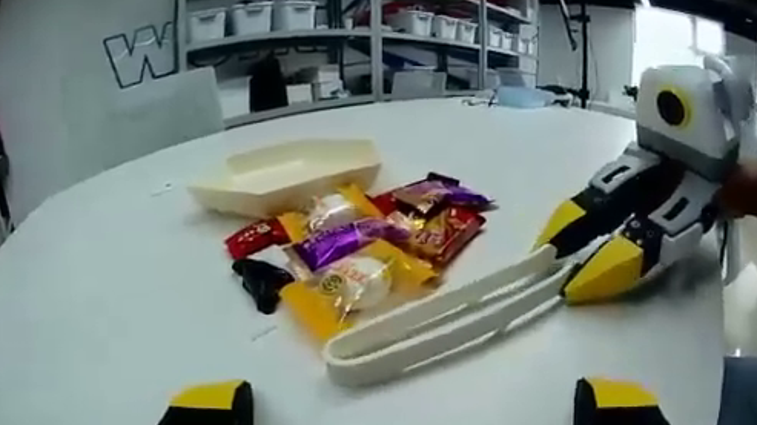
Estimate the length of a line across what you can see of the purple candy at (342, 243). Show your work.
Physical size ≈ 6.4 cm
Edge pixels: (300, 257), (396, 226)
Size in pixels = sqrt((396 - 300)^2 + (257 - 226)^2) = 101 px
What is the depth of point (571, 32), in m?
1.450
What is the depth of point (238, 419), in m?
0.078
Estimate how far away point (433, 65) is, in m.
3.283
